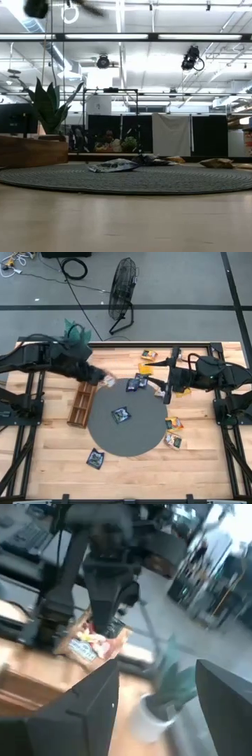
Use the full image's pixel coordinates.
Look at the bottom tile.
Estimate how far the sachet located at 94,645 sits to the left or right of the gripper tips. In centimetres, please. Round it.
Left: 6 centimetres

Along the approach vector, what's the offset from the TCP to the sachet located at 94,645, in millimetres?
Roughly 132 millimetres

